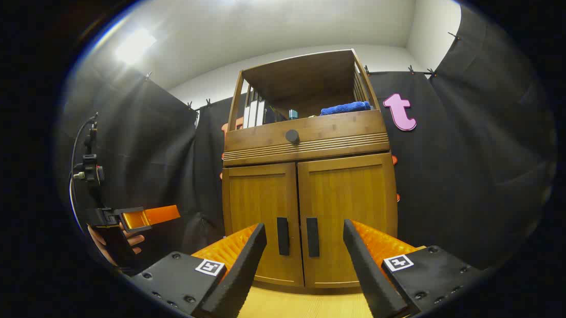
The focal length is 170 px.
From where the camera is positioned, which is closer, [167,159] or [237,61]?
[167,159]

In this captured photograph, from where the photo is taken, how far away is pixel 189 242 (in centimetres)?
93.7

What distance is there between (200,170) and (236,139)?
797mm

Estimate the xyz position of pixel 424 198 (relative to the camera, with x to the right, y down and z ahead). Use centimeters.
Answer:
(83.5, 28.7, 68.8)

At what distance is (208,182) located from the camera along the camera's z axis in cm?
118.3

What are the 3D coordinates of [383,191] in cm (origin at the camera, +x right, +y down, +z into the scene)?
(28.2, 10.7, 39.4)

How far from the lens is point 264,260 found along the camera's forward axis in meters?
0.491

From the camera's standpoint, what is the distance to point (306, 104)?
982 mm

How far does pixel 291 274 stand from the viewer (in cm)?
45.0

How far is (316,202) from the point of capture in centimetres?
46.4

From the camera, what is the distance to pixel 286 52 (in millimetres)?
1800

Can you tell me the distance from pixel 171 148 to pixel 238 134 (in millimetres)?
768

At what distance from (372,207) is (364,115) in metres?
0.340

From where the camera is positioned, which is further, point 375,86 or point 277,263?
point 375,86

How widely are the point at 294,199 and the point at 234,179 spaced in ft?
0.765

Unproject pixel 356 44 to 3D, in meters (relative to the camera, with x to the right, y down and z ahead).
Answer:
(0.936, -1.746, 1.519)

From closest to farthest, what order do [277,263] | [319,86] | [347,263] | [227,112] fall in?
1. [347,263]
2. [277,263]
3. [319,86]
4. [227,112]

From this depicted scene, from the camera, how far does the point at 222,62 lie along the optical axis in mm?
1985

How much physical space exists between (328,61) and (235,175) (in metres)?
0.752

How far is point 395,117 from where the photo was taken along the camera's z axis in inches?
33.22

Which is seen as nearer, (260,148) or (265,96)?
(260,148)

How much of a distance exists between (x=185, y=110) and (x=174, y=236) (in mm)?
1157

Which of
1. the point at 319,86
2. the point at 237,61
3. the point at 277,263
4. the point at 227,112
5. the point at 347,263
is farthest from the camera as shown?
the point at 237,61
